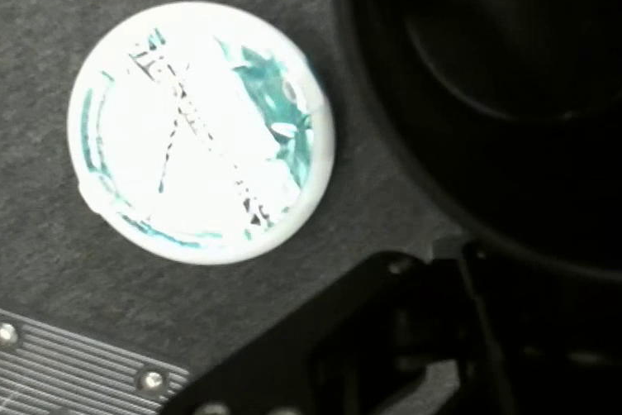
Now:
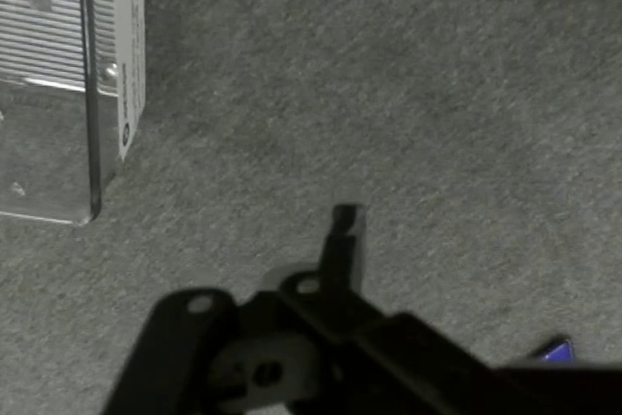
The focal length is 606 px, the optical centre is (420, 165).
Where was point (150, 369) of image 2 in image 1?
on the gripper
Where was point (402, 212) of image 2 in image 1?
out of view
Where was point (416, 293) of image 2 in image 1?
out of view
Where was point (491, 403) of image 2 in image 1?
on the gripper
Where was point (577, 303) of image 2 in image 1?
out of view
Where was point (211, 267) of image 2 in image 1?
out of view
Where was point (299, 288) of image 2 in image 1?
on the gripper
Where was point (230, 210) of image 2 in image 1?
out of view
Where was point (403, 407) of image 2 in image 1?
on the gripper
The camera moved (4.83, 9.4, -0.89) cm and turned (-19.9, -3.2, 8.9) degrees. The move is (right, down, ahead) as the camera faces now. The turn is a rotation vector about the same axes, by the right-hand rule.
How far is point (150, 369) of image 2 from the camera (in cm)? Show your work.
Same point in image 1: it moves with the camera, so can't triangulate
Depth ≈ 9.1 cm
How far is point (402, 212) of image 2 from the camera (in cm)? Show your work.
Same point in image 1: out of view, so can't triangulate
Depth ≈ 31.1 cm
